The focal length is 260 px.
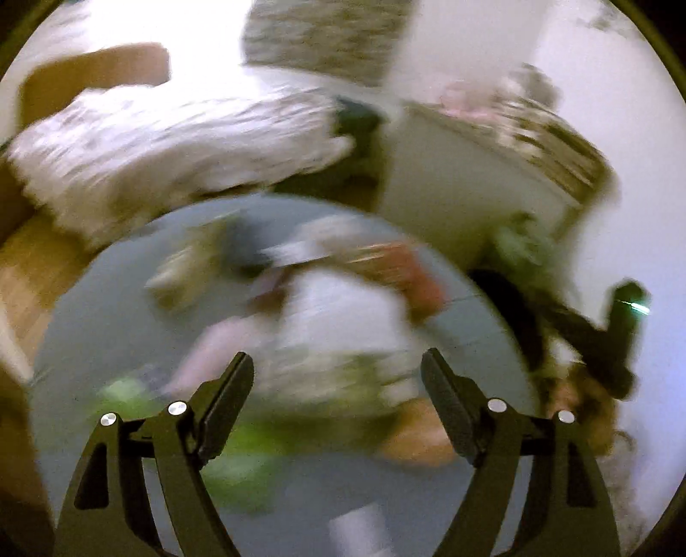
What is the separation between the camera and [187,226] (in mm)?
287

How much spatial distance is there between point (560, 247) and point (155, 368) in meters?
0.986

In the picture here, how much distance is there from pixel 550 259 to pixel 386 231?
0.429 m

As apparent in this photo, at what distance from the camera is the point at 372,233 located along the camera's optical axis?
38.9 centimetres

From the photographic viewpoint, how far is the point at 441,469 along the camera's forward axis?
0.579 feet

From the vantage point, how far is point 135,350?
0.567 ft

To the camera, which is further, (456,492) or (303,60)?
(303,60)

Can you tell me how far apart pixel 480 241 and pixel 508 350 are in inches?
20.40

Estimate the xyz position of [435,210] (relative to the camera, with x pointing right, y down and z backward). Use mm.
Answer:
(284, -220, -708)

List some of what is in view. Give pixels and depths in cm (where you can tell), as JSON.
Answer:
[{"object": "white cabinet", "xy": [463, 193], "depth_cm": 64.5}, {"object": "round grey table", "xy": [107, 325]}, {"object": "red-orange packet", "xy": [411, 274], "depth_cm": 25.5}, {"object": "white patterned quilt", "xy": [171, 137]}, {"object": "wooden floor", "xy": [30, 266]}]

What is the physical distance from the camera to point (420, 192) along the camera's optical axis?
2.265 ft

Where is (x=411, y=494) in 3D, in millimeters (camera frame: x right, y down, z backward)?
(60, 168, -158)

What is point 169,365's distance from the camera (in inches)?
7.04

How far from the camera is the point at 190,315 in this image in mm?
216

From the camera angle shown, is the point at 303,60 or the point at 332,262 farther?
the point at 303,60

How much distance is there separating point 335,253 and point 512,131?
833 millimetres

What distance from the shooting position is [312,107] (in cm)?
113.3

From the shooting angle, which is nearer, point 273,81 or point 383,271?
point 383,271
